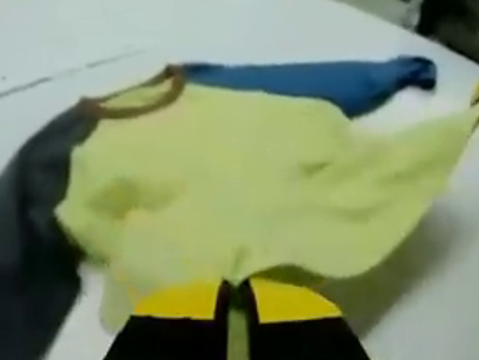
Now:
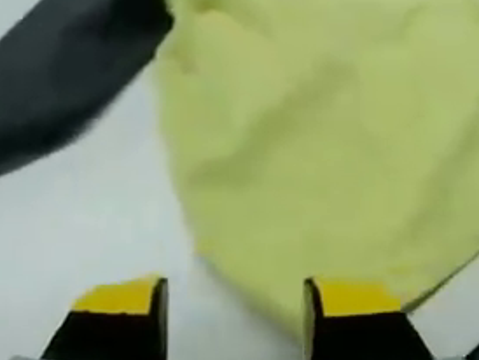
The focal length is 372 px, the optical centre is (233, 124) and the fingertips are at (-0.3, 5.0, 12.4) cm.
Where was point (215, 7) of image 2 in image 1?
[121, 224]
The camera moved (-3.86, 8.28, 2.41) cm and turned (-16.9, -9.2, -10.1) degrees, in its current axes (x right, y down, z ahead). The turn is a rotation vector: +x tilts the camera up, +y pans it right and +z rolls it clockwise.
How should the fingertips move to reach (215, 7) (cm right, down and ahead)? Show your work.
In image 1: (121, 224)
Lens distortion: too large to triangulate
Depth by eye ≈ 26.6 cm
Right of the camera ≈ -1.3 cm
Down from the camera ≈ -8.7 cm
From the fingertips = (right, down, depth) − fingertips = (-1.3, -8.7, 26.6) − (-0.3, 5.0, 12.4) = (-1.0, -13.7, 14.2) cm
Is that point where the fingertips would close? no
